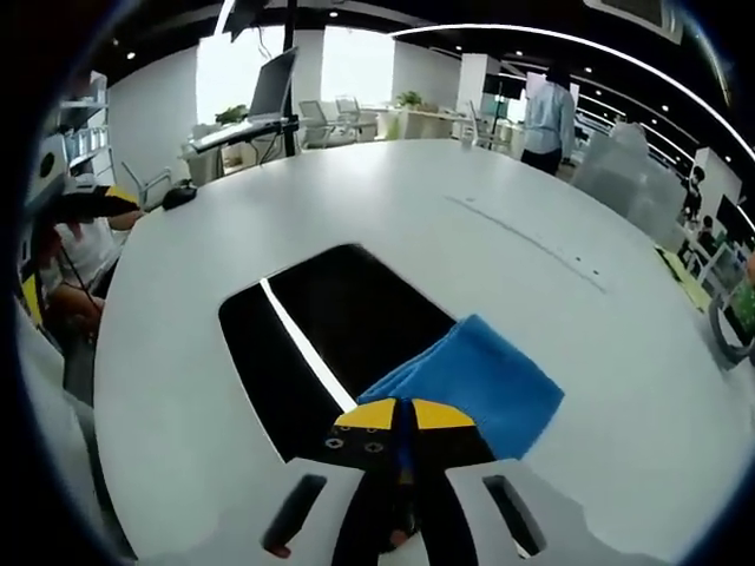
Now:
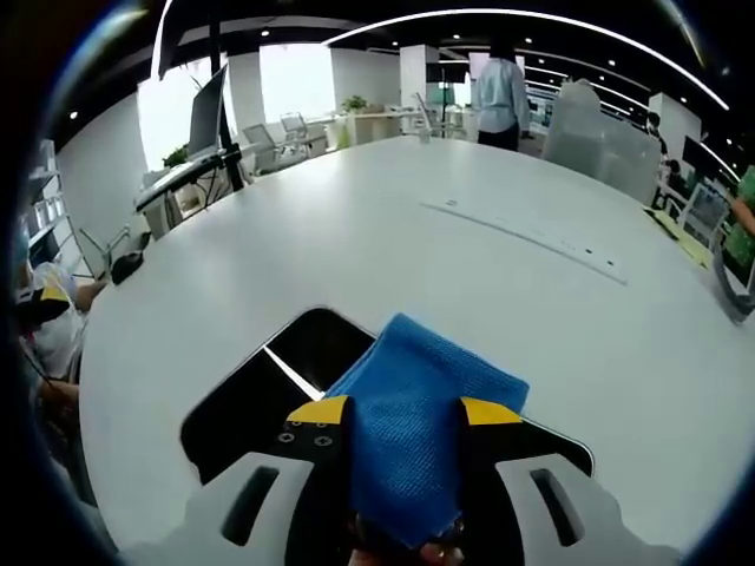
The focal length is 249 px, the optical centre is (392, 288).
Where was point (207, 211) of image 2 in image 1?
[259, 169]
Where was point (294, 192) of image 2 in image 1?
[342, 169]
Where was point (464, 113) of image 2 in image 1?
[514, 129]
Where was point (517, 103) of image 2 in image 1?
[563, 129]
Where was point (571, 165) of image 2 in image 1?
[598, 197]
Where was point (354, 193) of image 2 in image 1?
[393, 180]
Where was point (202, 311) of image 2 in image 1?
[252, 240]
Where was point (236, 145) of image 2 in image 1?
[296, 116]
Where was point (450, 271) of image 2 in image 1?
[454, 248]
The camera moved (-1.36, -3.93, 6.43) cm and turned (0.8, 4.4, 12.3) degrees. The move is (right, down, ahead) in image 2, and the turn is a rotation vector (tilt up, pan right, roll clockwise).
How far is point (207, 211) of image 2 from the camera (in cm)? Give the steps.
In image 1: (259, 169)
Lens distortion: too large to triangulate
Depth ≈ 42.6 cm
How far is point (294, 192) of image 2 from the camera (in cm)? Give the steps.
In image 1: (342, 169)
Lens distortion: too large to triangulate
Depth ≈ 41.5 cm
